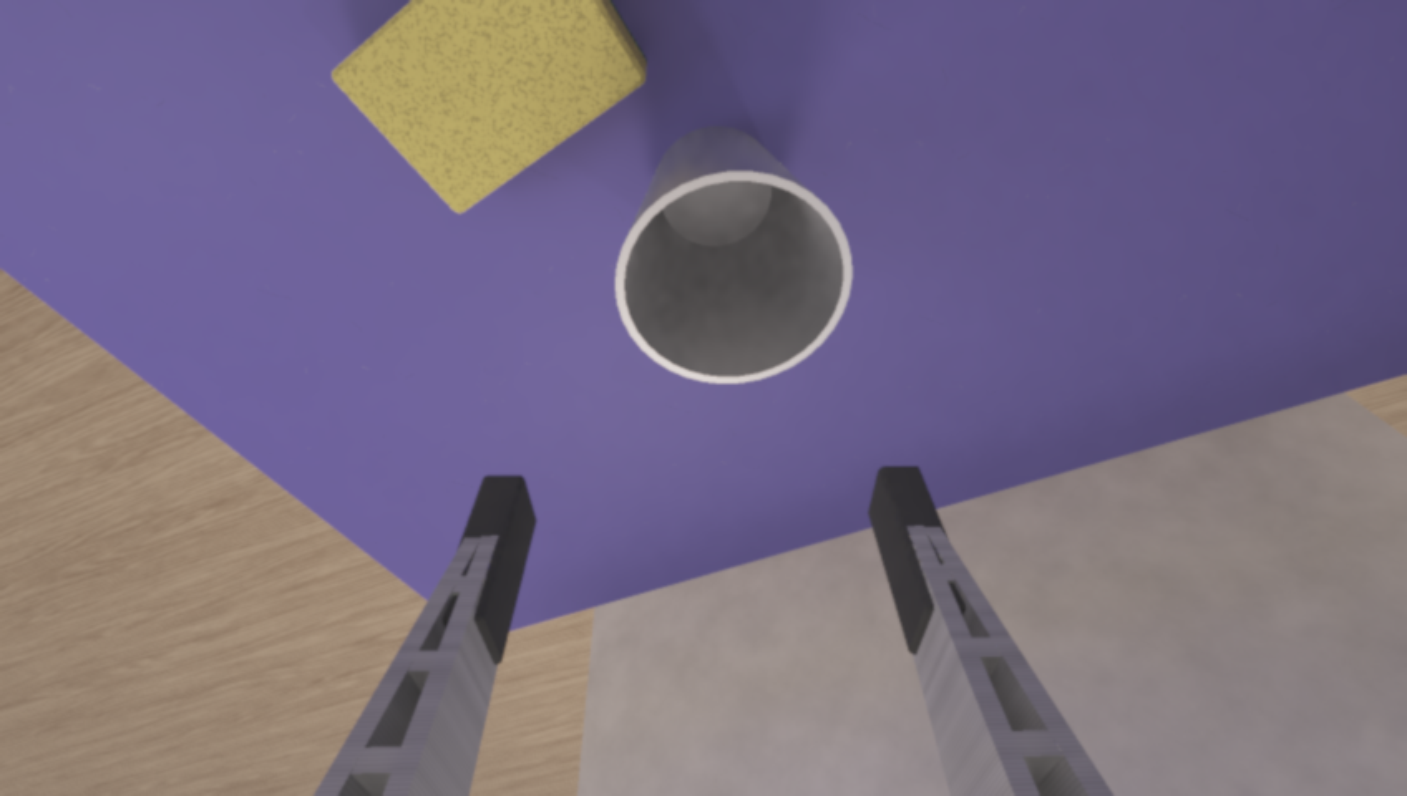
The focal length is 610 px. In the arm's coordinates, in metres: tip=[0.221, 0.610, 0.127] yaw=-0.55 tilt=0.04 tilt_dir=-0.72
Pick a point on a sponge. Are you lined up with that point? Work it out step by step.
Sponge: at (490, 83)
Where the gripper would land: (680, 182)
Offset right in the picture ≈ -0.074 m
Offset up in the picture ≈ 0.051 m
Picture right, in the arm's axes = (cos(yaw), sin(yaw)) = (cos(-0.55), sin(-0.55)) = (0.853, -0.523)
Picture up, in the arm's axes = (-sin(yaw), cos(yaw)) = (0.523, 0.853)
Move = offset right × picture right + offset up × picture up = -0.074 × (0.853, -0.523) + 0.051 × (0.523, 0.853) = (-0.036, 0.082) m
Goal = tip + move = (0.221, 0.610) + (-0.036, 0.082) = (0.185, 0.692) m
Distance to move = √((-0.036)² + 0.082²) = 0.090 m
Lined up (within 0.02 m)? 0.090 ≥ 0.02, so no
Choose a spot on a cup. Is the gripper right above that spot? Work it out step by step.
Cup: at (730, 262)
Where the gripper would land: (680, 182)
Offset right in the picture ≈ 0.024 m
Offset up in the picture ≈ -0.035 m
Picture right, in the arm's axes = (cos(yaw), sin(yaw)) = (cos(-0.55), sin(-0.55)) = (0.853, -0.523)
Picture up, in the arm's axes = (-sin(yaw), cos(yaw)) = (0.523, 0.853)
Move = offset right × picture right + offset up × picture up = 0.024 × (0.853, -0.523) + (-0.035) × (0.523, 0.853) = (0.002, -0.042) m
Goal = tip + move = (0.221, 0.610) + (0.002, -0.042) = (0.223, 0.568) m
Distance to move = √(0.002² + (-0.042)²) = 0.042 m
Lined up (within 0.02 m)? 0.042 ≥ 0.02, so no
